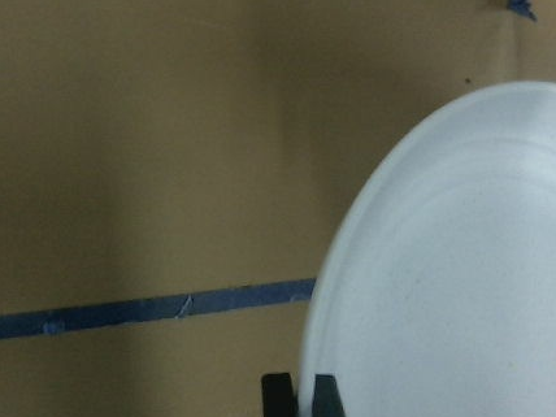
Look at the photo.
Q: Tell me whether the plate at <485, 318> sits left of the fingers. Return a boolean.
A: False
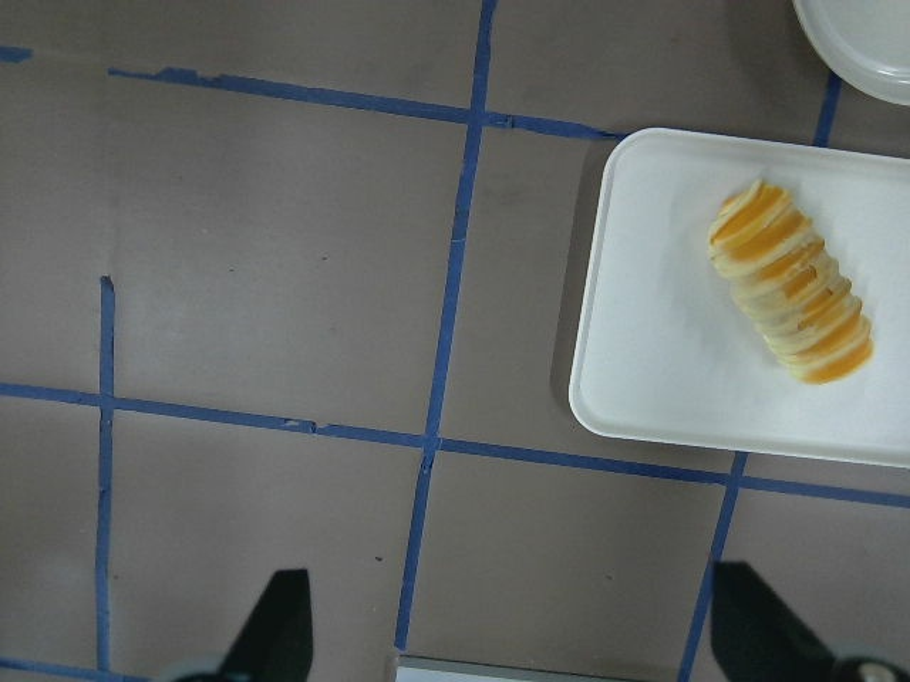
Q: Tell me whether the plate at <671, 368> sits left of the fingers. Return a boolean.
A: False
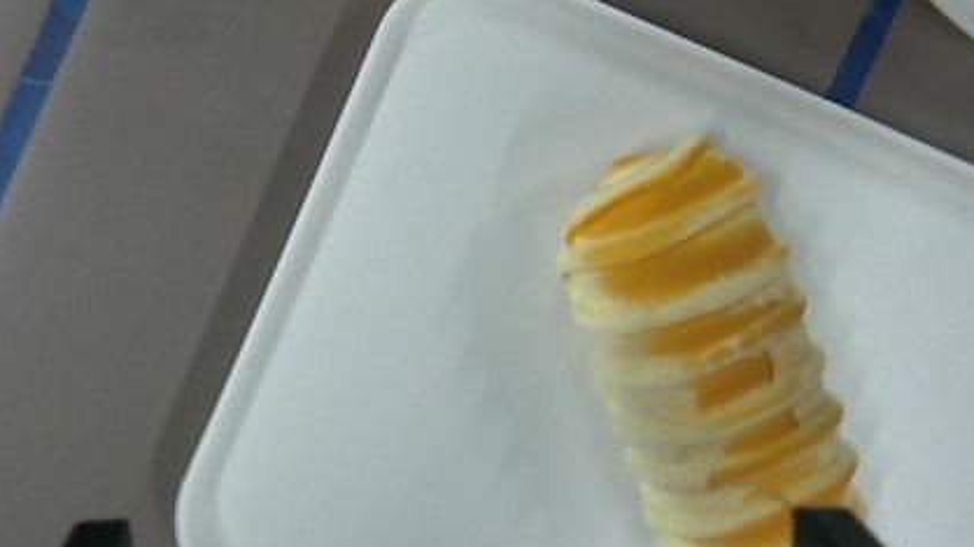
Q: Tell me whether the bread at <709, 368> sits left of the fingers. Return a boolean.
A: False
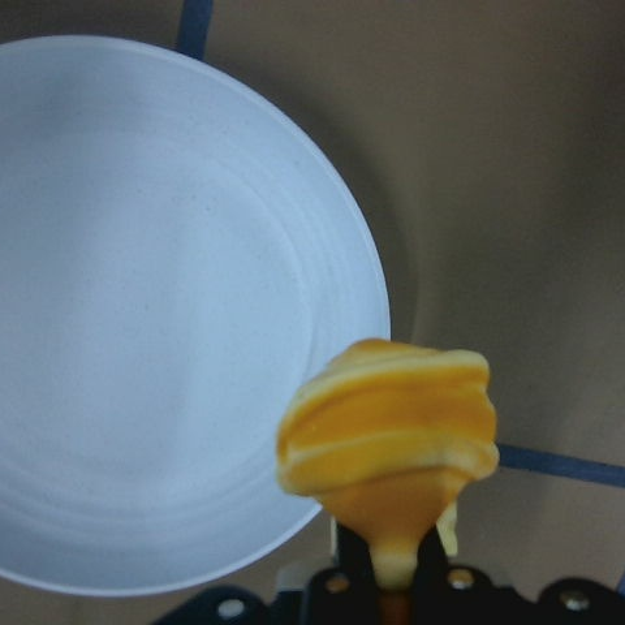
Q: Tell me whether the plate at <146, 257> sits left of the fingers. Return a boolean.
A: True
